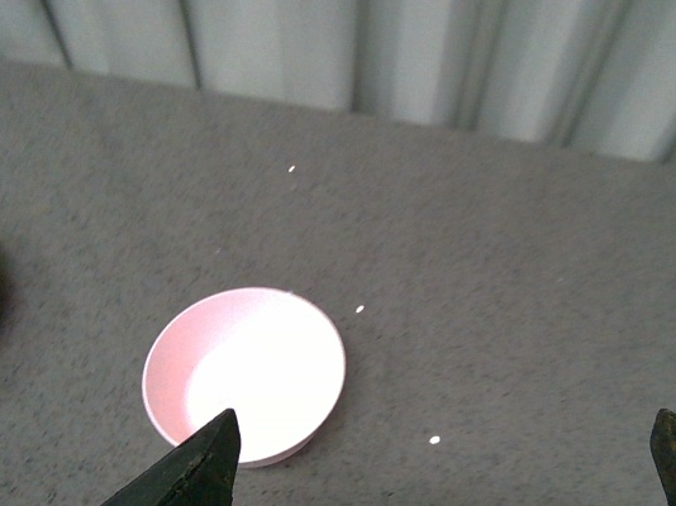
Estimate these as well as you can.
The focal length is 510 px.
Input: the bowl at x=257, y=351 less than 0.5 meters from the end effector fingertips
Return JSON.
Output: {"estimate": true}
